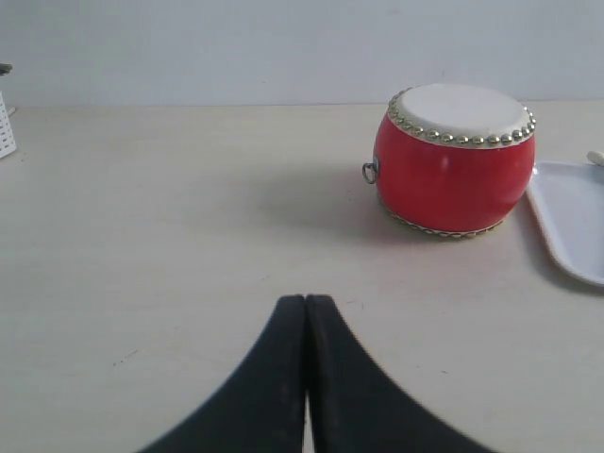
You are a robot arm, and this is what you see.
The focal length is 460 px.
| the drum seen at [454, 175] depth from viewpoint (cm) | 37.5 |
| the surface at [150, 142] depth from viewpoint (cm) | 56.0 |
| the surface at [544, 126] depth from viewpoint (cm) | 60.2 |
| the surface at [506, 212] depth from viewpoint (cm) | 41.4 |
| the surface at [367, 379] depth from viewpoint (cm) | 7.8 |
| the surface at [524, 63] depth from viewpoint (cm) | 63.9 |
